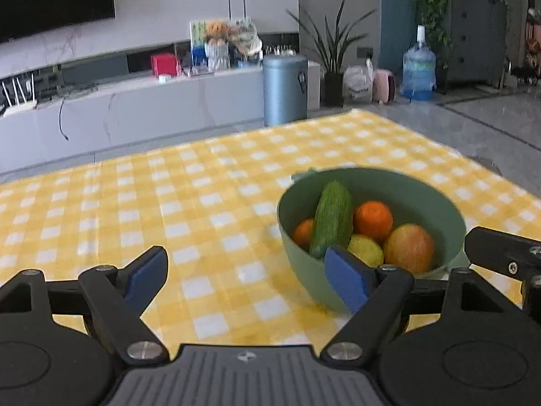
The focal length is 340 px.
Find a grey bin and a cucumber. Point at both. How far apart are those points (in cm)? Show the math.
Grey bin: at (286, 72), depth: about 172.5 cm
Cucumber: at (334, 212), depth: about 30.0 cm
Offset across the image: about 57.0 cm
Depth offset = 172.5 - 30.0 = 142.5 cm
Distance = sqrt(offset across the image^2 + depth offset^2) = sqrt(57.0^2 + 142.5^2) = 153.5 cm
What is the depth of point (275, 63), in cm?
172.6
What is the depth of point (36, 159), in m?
1.582
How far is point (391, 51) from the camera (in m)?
2.510
